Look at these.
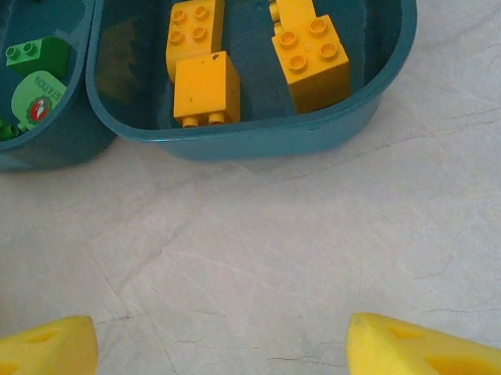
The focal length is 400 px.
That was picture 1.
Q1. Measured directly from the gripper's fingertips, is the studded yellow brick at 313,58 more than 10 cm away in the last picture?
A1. Yes

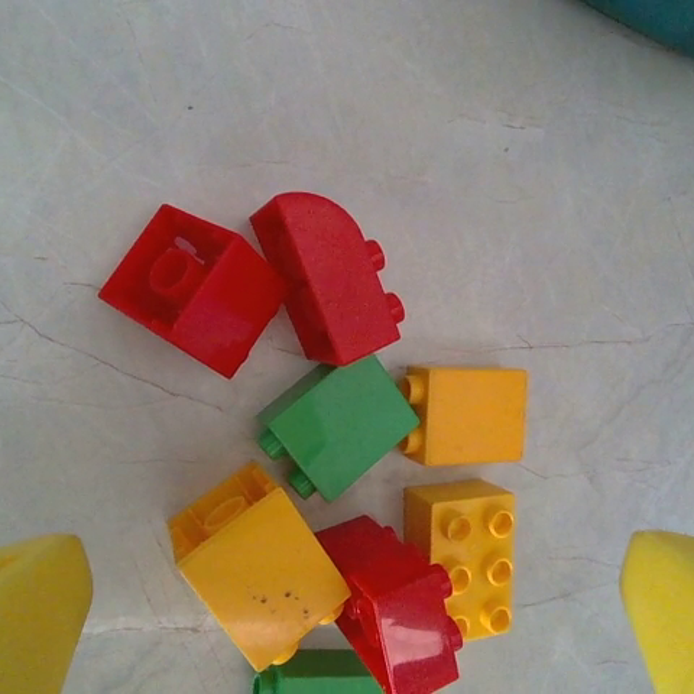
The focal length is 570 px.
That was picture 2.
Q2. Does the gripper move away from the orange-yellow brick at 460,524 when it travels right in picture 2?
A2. No

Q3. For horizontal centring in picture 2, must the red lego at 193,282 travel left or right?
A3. Right

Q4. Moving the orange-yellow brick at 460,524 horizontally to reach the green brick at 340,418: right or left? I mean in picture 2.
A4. Left

